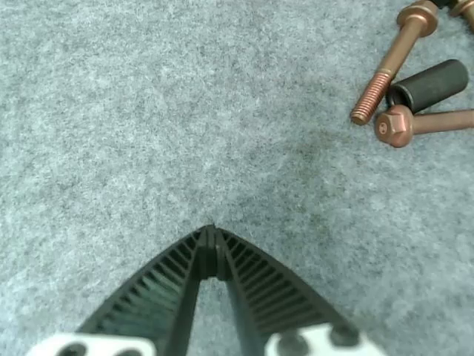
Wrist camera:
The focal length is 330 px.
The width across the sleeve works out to 0.017 metres.
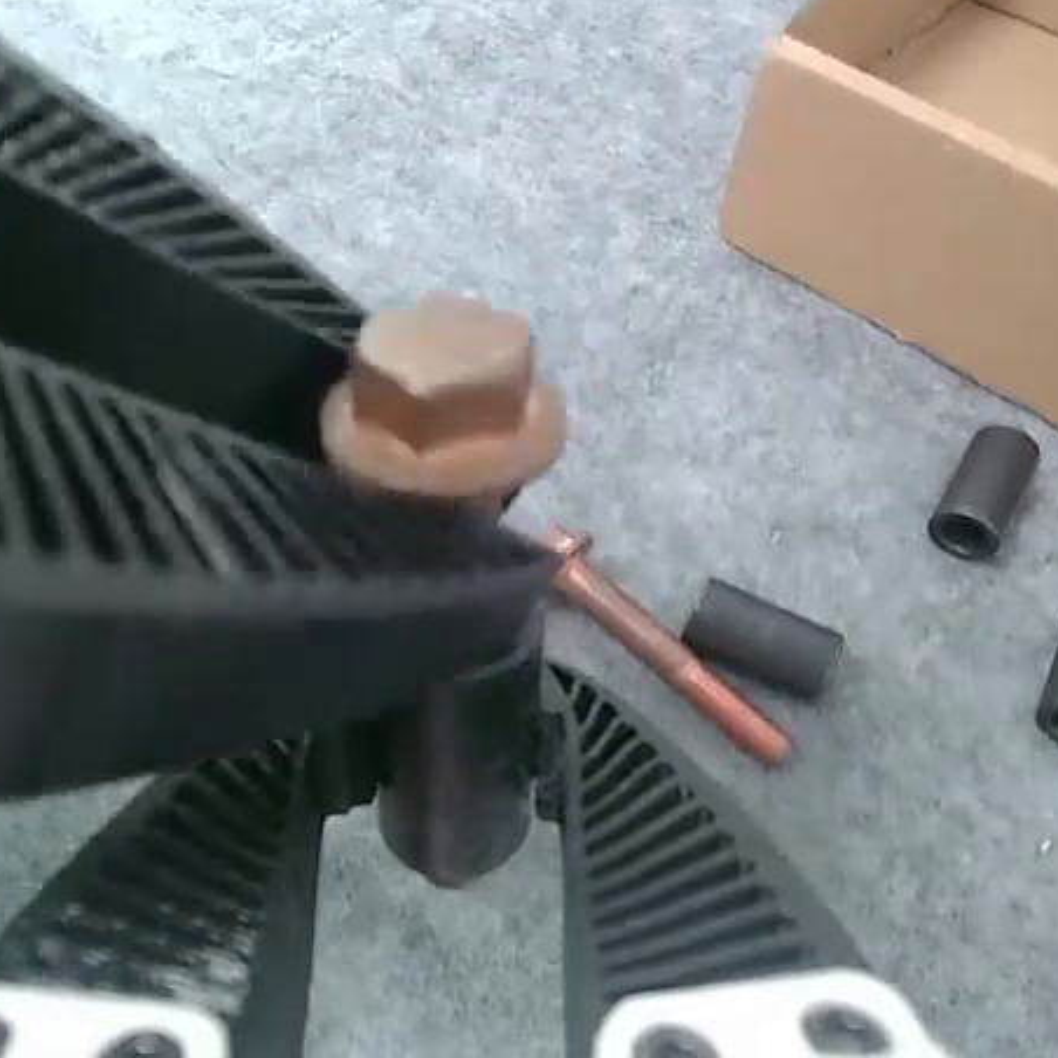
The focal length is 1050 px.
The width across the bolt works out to 0.017 metres.
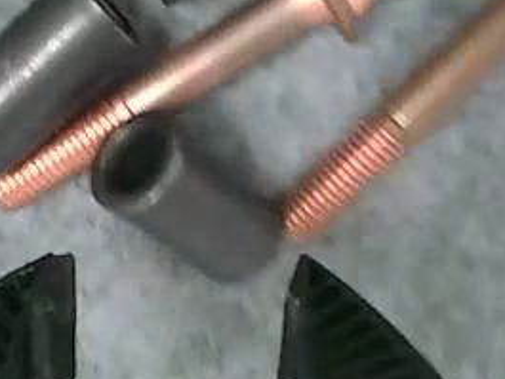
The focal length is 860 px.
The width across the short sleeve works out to 0.018 metres.
